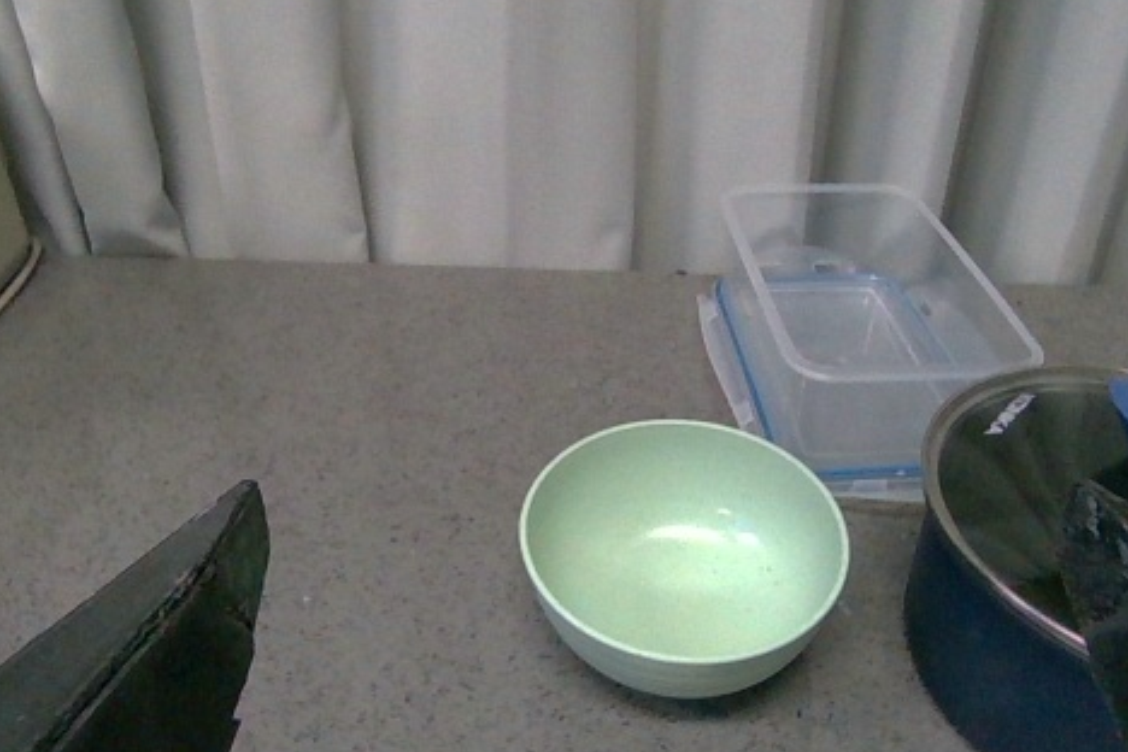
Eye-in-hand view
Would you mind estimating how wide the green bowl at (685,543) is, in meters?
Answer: 0.132 meters.
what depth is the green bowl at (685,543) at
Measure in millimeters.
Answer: 446 millimeters.
